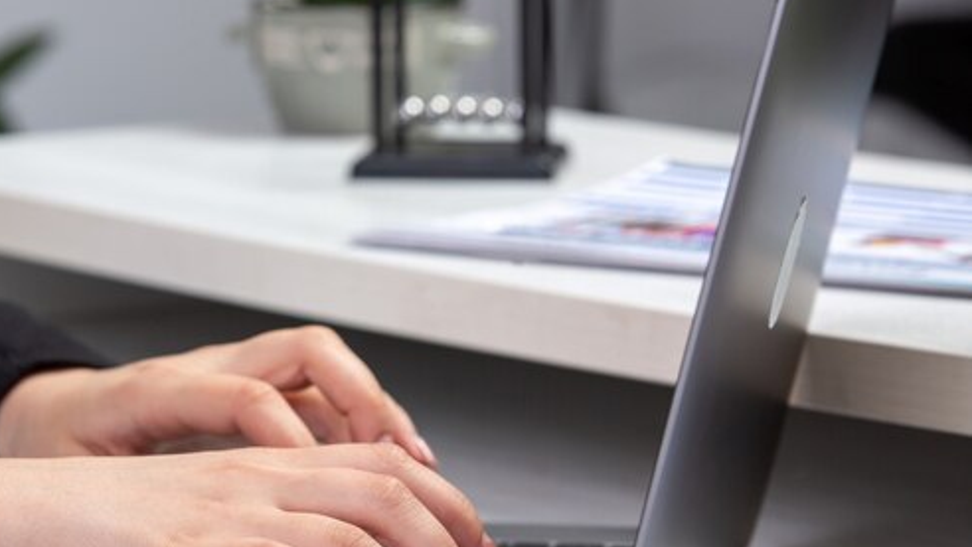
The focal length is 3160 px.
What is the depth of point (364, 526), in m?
0.92
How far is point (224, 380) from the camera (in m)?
1.07
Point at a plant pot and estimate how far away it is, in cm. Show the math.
Location: (342, 58)
Edges: (259, 66), (490, 44)
Size in the image = √((490 - 259)² + (66 - 44)²) = 232 px
Physical size ≈ 12.6 cm
Depth = focal length · physical size / size in the image = 3160 · 12.6 / 232 = 171.6 cm
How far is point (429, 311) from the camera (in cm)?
118.5
